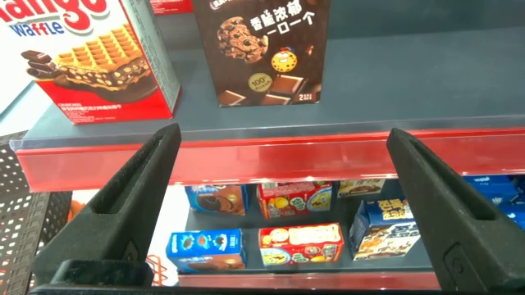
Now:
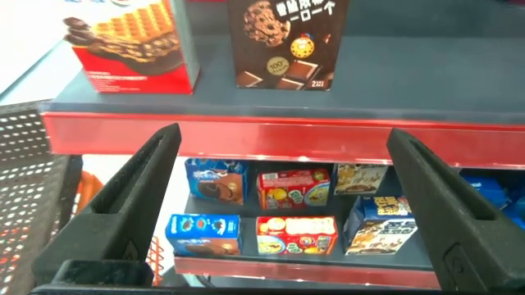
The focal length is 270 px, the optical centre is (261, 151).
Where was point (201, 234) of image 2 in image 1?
[202, 252]
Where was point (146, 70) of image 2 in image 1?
[119, 98]
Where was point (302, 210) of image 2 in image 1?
[305, 216]
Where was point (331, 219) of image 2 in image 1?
[336, 225]
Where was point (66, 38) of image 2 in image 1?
[28, 72]
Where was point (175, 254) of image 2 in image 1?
[179, 272]
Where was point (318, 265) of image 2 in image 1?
[327, 273]
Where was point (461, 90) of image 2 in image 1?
[462, 91]
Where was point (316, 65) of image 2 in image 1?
[301, 79]
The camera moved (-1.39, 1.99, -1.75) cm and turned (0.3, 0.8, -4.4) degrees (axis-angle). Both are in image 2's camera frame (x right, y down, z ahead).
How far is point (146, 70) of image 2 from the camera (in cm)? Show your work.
Same point in image 1: (119, 98)
Lens distortion: small
With the camera's turn undone = (119, 98) rotated by (-0.3, -0.8, 4.4) degrees = (119, 88)
Disparity in x = 119 - 146 = -27 px
Pixels from centre = 119 - 261 = -142 px
Depth = (focal length * move right - pixels from centre * move ahead) / disparity = (270 * (-1.39) - (-142) * (-1.75)) / (-27) = (-375.3 - 248.5) / (-27) = -623.8 / (-27) = 23.1 cm
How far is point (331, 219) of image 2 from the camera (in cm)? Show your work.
Same point in image 1: (336, 225)
Lens distortion: small
With the camera's turn undone = (336, 225) rotated by (-0.3, -0.8, 4.4) degrees = (326, 232)
Disparity in y = 232 - 219 = 13 px
Pixels from centre = 232 - 151 = 81 px
Depth = (focal length * move down - pixels from centre * move ahead) / disparity = (270 * 1.99 - 81 * (-1.75)) / 13 = (537.3 - (-141.75)) / 13 = 679.05 / 13 = 52.2 cm
